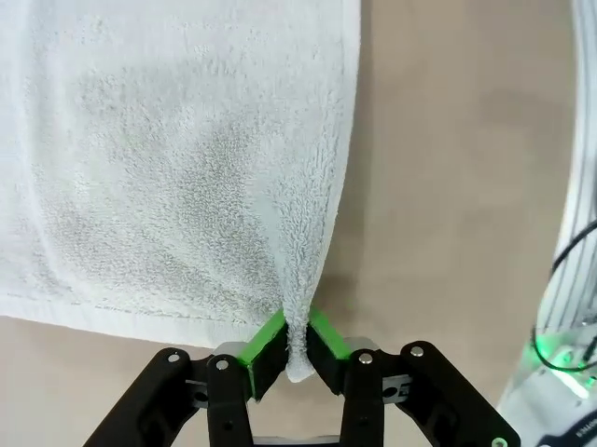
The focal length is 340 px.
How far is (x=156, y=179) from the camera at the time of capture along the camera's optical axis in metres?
0.139

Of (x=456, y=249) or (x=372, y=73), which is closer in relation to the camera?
(x=372, y=73)

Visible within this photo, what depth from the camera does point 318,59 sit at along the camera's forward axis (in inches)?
4.94

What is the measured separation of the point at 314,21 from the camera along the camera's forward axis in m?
0.121

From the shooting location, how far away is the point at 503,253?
0.537 feet

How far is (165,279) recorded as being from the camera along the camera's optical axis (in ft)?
0.509

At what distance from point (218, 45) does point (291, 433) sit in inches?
8.96

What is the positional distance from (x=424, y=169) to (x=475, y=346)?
4.63 inches

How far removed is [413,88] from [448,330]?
13.3cm

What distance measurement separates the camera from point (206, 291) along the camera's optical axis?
15.6 cm

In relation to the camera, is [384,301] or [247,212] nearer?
[247,212]

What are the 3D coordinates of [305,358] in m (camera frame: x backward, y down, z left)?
(-0.141, 0.057, -0.003)

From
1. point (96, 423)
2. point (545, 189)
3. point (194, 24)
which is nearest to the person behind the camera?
point (194, 24)

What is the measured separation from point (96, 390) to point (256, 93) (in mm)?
217

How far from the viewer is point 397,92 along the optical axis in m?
0.139

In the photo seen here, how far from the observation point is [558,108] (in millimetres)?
140

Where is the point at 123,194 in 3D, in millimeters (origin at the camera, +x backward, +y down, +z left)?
(-140, -16, 80)

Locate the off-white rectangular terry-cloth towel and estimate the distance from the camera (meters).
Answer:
(169, 150), 0.135 meters
